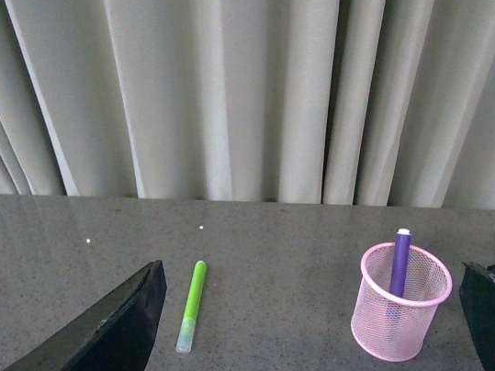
To center on the purple pen, the arm must translate right.
The fingertips would come level with the purple pen after a forward move of 24.7 cm.
